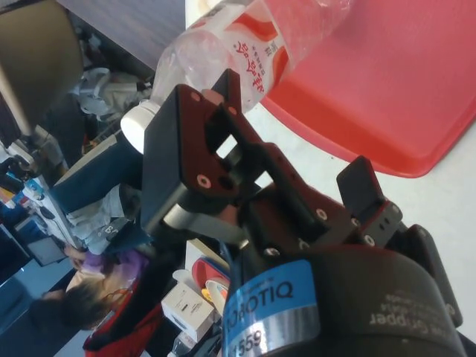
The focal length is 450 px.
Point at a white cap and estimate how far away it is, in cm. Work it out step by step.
Pixel: (136, 120)
Endpoints: (130, 142), (145, 100)
Apparent size = sqrt((145 - 130)**2 + (142 - 100)**2) = 45 px
Actual size ~ 2.8 cm
Depth = focal length * actual size / apparent size = 450 * 2.8 / 45 = 28.0 cm
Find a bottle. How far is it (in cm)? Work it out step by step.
Pixel: (260, 39)
Endpoints: (195, 22), (264, 95)
Apparent size = sqrt((264 - 195)**2 + (95 - 22)**2) = 100 px
Actual size ~ 6.5 cm
Depth = focal length * actual size / apparent size = 450 * 6.5 / 100 = 29.2 cm
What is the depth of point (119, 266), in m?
2.79
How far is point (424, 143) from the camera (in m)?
0.44
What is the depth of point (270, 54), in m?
0.31
